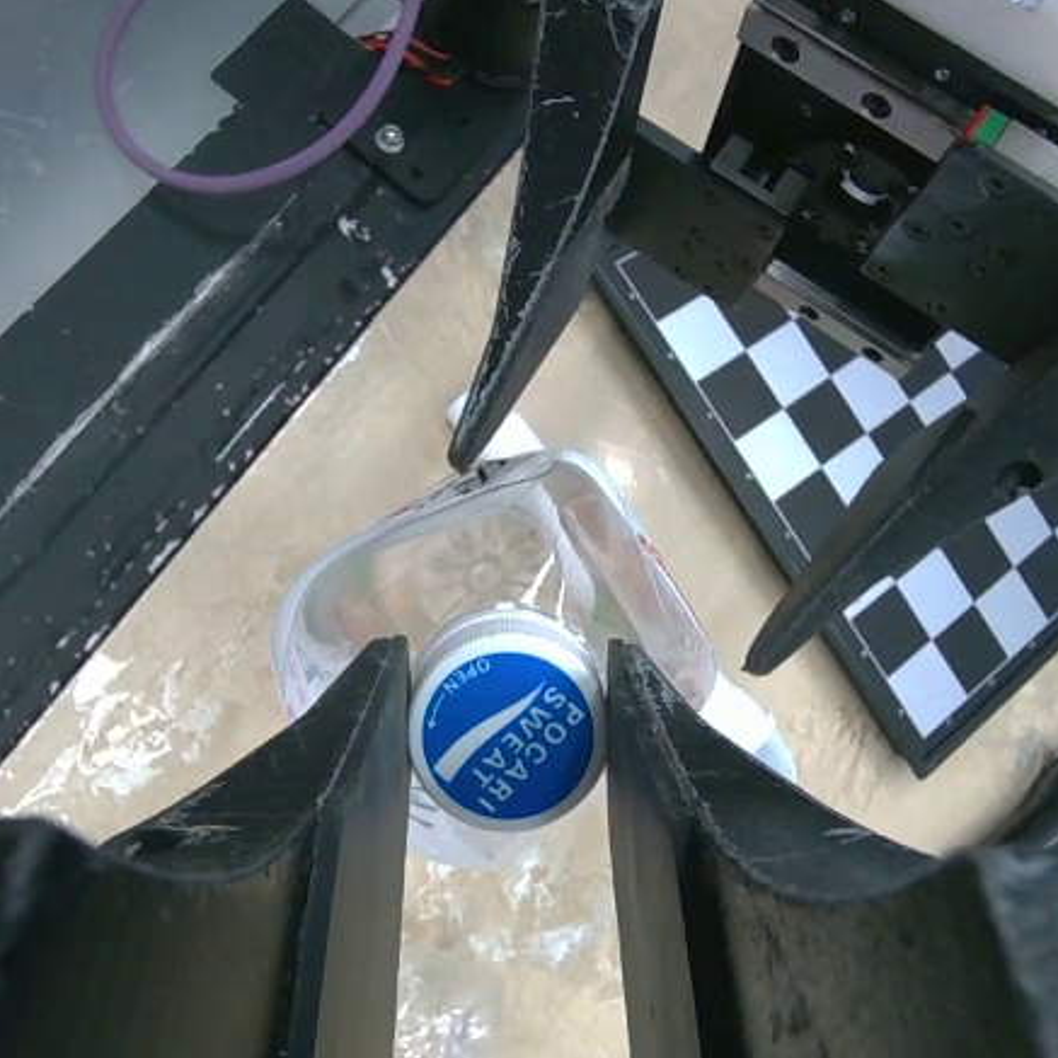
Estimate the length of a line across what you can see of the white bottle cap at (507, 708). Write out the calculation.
True size: about 3.2 cm
Opposite edges: (507, 606), (507, 831)
Size in pixels = 831 - 606 = 225 px
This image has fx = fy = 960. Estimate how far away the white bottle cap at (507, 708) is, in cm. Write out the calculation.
Depth = focal length * true size / size in pixels = 960 * 3.2 / 225 = 13.7 cm
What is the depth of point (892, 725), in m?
0.472
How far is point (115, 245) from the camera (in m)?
0.414
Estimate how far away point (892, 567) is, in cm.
21.5
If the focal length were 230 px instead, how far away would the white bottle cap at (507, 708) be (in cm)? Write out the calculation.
Depth = focal length * true size / size in pixels = 230 * 3.2 / 225 = 3.3 cm
